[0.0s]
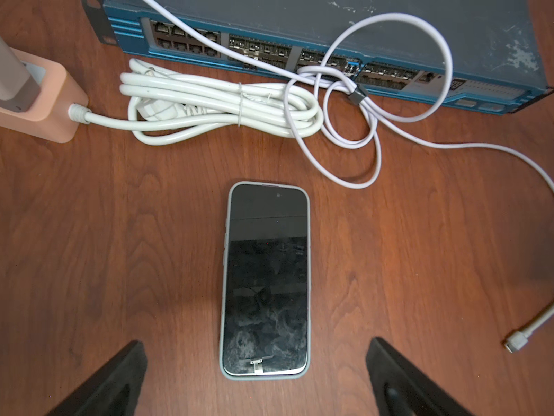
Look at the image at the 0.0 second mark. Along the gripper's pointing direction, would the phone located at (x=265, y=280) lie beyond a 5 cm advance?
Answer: Yep.
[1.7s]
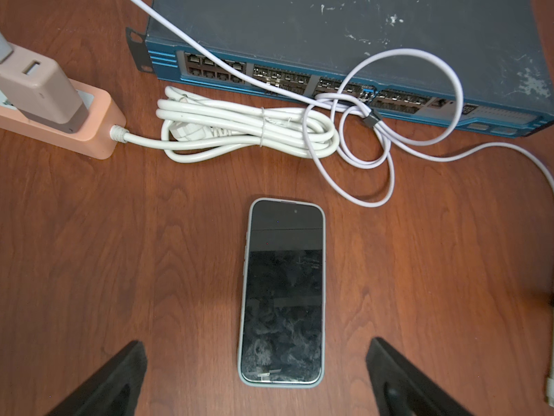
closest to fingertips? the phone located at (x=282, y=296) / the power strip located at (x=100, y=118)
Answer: The phone.
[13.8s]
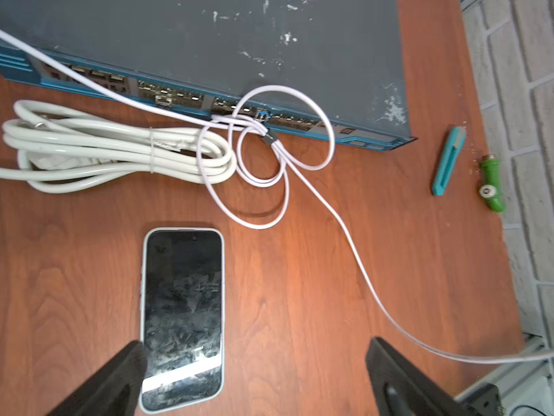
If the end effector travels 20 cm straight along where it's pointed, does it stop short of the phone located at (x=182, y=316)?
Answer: Nope.
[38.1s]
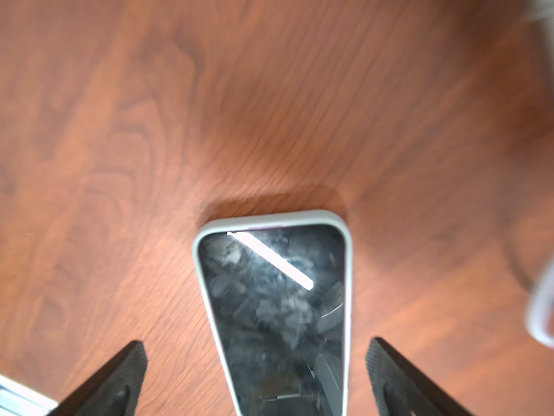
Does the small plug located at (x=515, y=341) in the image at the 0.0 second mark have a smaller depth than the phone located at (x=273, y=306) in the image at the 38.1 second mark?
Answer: Nope.
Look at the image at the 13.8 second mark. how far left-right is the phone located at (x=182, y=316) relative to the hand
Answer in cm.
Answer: Left: 7.0 cm.
